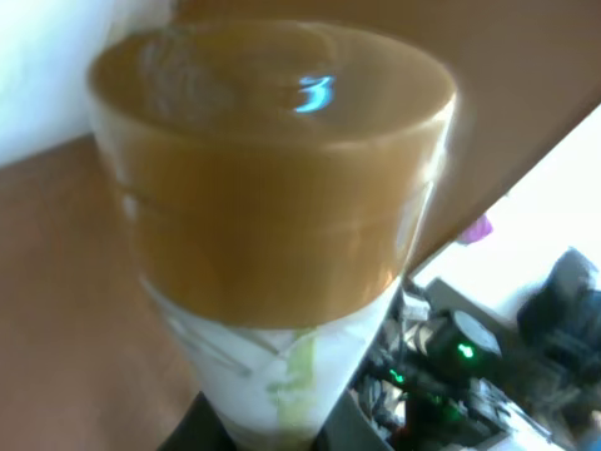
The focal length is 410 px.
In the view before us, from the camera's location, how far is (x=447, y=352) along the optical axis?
0.488 m

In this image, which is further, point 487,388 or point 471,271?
point 471,271

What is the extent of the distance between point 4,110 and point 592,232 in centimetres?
232.3

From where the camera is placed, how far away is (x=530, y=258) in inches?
84.49

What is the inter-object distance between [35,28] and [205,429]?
2.214 feet

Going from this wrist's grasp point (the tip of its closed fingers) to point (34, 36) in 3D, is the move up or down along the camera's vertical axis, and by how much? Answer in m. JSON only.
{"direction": "up", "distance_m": 0.302}

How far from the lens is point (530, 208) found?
2.031 metres

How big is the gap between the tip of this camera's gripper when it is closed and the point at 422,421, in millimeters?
511

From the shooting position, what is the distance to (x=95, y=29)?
0.672m

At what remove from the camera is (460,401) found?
1.639 ft

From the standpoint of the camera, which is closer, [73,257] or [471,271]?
[73,257]

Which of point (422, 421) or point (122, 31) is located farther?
point (122, 31)

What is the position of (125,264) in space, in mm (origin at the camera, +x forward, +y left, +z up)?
(666, 293, -66)

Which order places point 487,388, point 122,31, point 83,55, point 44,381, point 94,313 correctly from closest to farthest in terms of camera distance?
point 44,381 < point 487,388 < point 94,313 < point 83,55 < point 122,31

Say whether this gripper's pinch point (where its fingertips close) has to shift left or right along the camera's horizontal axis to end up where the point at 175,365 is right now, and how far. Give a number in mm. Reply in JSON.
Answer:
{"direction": "left", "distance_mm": 172}

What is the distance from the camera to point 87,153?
84.8 cm

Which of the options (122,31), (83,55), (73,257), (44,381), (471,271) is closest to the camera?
(44,381)

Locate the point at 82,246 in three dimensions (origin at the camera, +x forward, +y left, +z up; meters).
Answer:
(0.642, 0.357, -0.034)

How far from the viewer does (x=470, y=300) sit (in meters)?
2.317

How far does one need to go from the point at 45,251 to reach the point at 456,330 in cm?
58.5

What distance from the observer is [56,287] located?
55.6cm

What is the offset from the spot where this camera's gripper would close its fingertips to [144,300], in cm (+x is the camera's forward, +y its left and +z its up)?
(53.6, 24.1, -8.4)

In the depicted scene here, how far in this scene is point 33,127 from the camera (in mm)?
669

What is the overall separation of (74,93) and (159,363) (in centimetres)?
52.1

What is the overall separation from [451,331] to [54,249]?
0.577 m

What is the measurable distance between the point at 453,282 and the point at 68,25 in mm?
2187

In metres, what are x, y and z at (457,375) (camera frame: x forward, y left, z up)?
(0.493, -0.187, -0.179)
